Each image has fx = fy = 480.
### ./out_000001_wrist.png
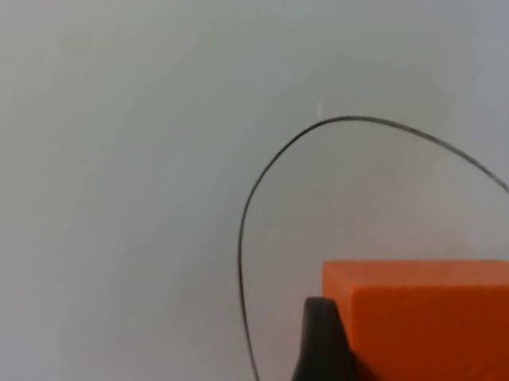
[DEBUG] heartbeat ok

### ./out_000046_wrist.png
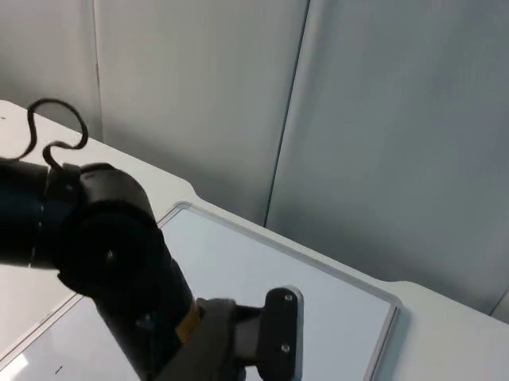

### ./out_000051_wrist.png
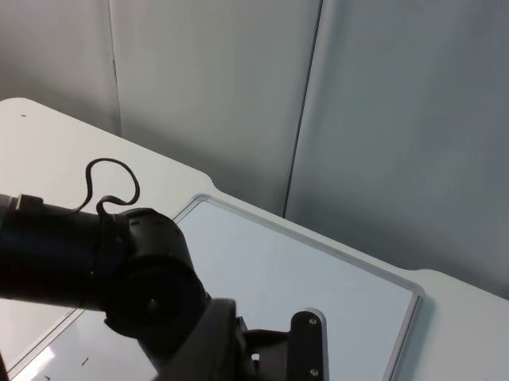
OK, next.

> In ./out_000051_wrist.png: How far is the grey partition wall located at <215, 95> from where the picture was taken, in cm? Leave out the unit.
82.1
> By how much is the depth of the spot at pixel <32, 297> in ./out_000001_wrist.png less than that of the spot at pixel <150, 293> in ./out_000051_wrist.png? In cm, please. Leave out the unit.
10.9
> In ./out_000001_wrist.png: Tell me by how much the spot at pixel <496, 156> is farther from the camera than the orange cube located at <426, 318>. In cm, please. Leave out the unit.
5.0
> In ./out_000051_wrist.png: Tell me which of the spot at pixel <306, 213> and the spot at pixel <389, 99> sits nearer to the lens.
spot at pixel <389, 99>
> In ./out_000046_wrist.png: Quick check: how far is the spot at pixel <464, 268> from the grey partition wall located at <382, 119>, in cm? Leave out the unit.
25.7
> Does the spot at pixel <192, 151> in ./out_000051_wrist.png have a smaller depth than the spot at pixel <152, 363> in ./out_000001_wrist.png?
no
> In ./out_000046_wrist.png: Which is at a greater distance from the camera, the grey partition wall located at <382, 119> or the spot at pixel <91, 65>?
spot at pixel <91, 65>
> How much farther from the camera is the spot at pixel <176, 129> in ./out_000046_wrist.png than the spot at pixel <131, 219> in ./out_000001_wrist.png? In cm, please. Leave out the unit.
72.2
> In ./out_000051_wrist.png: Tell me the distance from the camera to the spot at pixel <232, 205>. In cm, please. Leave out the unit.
80.0
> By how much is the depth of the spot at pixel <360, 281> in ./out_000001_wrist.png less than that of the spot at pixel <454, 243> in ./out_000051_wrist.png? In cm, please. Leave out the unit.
62.4
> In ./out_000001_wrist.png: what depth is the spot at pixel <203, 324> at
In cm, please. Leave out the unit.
15.2
